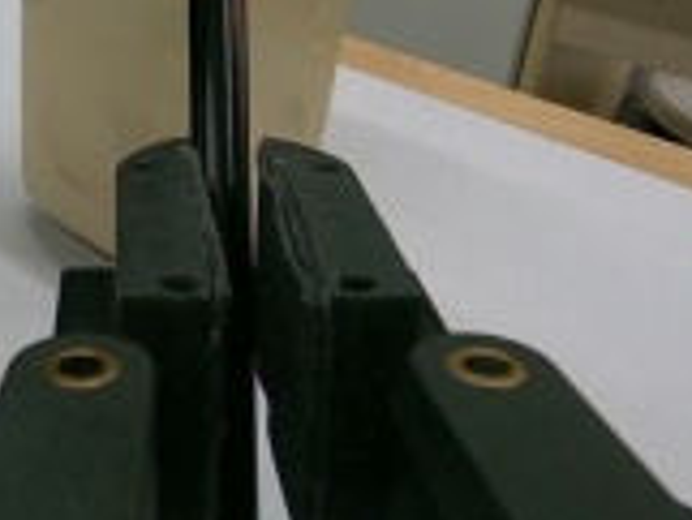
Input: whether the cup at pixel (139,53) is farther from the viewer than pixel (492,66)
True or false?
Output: False
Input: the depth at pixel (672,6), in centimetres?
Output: It's about 141.2 cm away.
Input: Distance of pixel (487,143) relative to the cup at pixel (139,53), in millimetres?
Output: About 206 mm.
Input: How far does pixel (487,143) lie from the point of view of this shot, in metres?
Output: I'd say 0.418 m.
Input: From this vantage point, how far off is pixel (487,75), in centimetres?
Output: About 155.7 cm from the camera.
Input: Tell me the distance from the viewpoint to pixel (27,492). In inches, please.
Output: Around 2.2 in.
